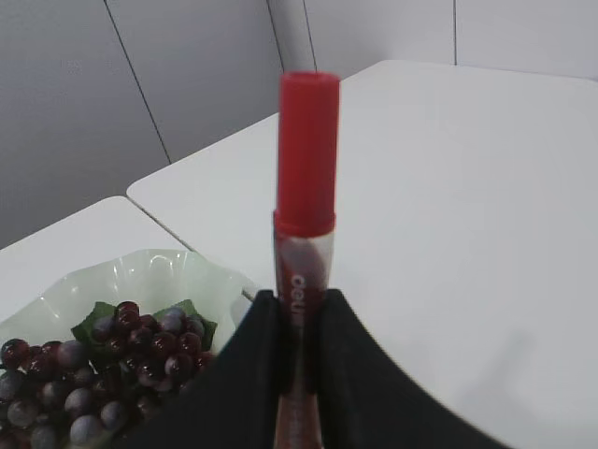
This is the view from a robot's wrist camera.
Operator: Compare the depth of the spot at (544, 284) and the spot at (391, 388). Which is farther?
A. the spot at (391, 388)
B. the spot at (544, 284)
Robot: B
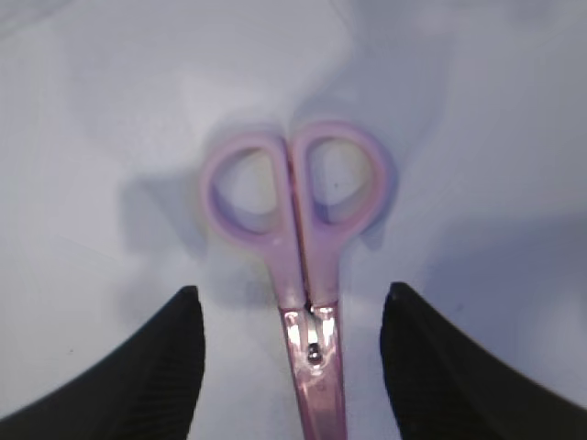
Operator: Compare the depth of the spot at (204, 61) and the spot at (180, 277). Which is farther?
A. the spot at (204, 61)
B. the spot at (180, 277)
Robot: B
